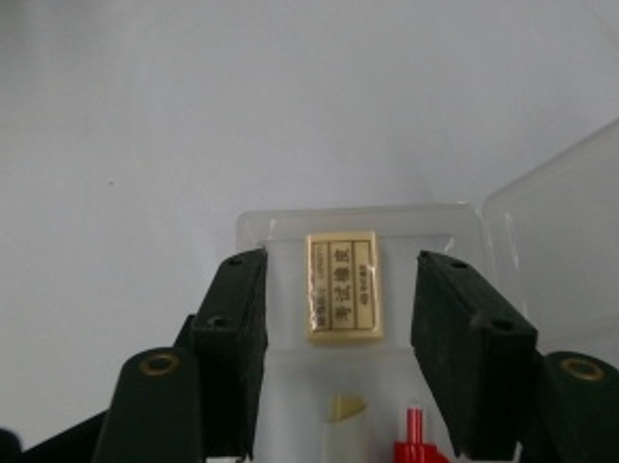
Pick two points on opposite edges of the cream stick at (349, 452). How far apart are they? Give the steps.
Physical size ≈ 1.3 cm
Opposite edges: (322, 452), (371, 452)
Apparent size = 371 - 322 = 49 px
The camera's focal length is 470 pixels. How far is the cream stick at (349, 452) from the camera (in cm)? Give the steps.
Depth = focal length * physical size / apparent size = 470 * 1.3 / 49 = 12.5 cm
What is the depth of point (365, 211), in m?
0.16
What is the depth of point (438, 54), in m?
0.18
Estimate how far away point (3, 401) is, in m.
0.15
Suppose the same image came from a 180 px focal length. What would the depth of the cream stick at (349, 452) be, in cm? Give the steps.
Depth = focal length * physical size / apparent size = 180 * 1.3 / 49 = 4.8 cm
